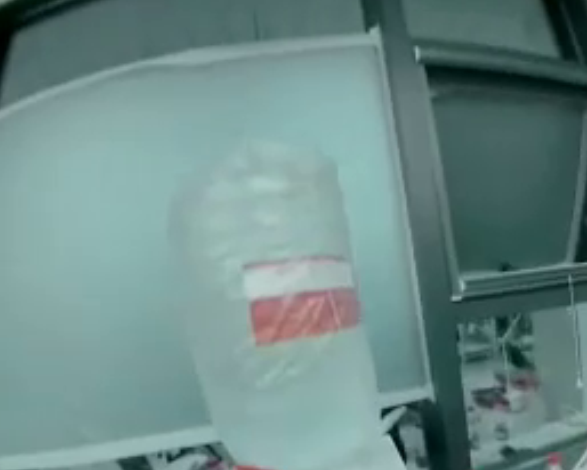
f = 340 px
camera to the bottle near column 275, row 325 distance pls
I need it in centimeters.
41.3
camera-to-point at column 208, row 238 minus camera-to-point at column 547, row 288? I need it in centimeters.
-47.0
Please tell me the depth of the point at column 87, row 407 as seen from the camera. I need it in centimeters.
101.1
